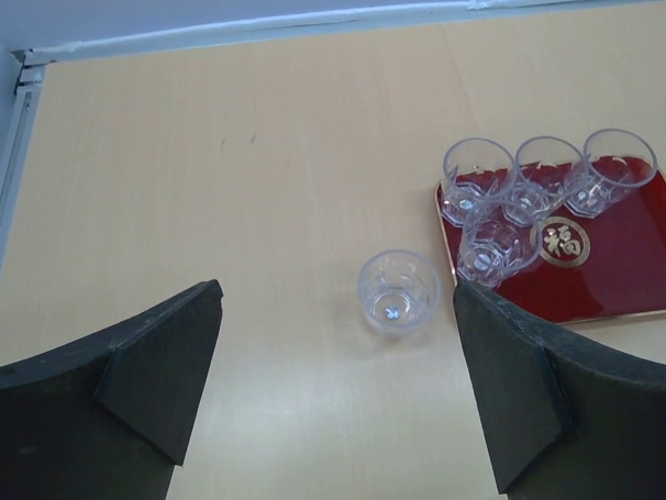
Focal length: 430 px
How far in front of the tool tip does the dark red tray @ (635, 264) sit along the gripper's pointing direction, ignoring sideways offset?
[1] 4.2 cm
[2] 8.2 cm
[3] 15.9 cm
3
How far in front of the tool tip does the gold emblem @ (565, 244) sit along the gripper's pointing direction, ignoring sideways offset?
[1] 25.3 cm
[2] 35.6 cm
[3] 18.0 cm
3
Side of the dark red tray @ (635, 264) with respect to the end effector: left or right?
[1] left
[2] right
2
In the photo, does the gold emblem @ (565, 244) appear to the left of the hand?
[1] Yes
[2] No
2
